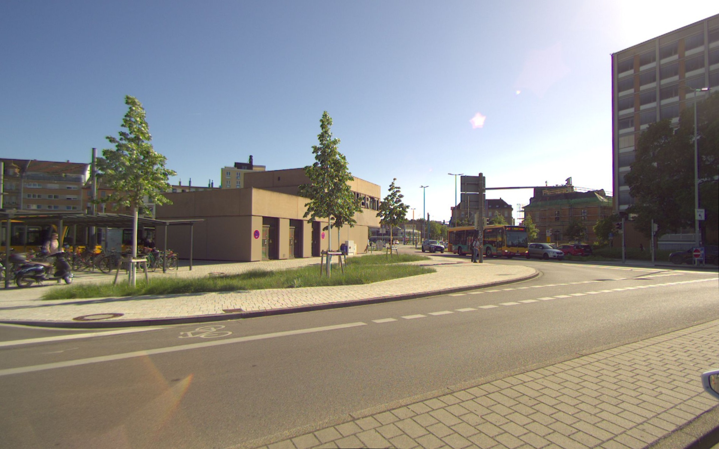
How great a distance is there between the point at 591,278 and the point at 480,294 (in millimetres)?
6319

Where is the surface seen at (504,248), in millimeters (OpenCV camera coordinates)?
(13008, 1873, 33614)

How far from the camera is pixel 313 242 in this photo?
1216 inches

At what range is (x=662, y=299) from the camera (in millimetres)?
8616

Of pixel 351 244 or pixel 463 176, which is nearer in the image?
pixel 463 176

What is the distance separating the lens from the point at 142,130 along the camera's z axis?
38.4 feet

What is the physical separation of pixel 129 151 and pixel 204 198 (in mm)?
14325

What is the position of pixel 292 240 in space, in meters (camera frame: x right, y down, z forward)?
(-5.33, 0.99, 28.22)

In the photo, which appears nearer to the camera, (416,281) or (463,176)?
(416,281)

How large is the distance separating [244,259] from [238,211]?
306 cm

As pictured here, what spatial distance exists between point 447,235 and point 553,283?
33221 mm

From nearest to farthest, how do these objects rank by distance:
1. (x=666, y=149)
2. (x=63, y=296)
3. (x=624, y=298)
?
(x=624, y=298) < (x=63, y=296) < (x=666, y=149)

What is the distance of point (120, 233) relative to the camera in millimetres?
24362

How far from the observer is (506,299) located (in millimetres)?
8846

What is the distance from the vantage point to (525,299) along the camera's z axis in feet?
28.2

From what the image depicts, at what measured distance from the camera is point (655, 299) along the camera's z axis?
8.51 m

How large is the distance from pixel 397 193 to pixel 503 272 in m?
12.8

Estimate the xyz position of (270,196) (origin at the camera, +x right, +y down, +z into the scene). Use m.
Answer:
(-6.27, -2.03, 25.22)

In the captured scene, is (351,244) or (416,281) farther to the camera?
(351,244)

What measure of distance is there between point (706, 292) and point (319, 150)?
12228 millimetres

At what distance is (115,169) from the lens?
1164 centimetres

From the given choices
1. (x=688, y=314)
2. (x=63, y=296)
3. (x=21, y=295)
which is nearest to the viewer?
(x=688, y=314)

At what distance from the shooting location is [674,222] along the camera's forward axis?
148 ft
